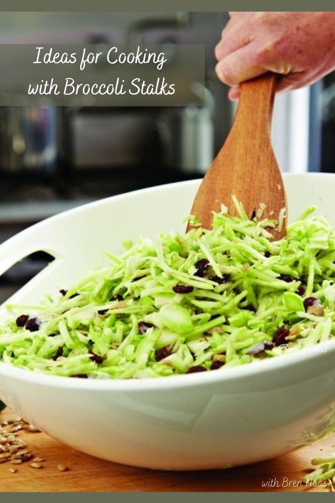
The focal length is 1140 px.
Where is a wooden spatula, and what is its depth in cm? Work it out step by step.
Pixel: (246, 162)
Edges: (236, 213), (264, 76)
Size in the image = √((264 − 236)² + (213 − 76)²) = 140 px
True size ≈ 11.5 cm
Distance from the camera = focal length × true size ÷ size in the image = 1140 × 11.5 ÷ 140 = 93.6 cm
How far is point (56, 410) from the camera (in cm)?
70.2
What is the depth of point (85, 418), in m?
0.697
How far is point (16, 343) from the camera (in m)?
0.795
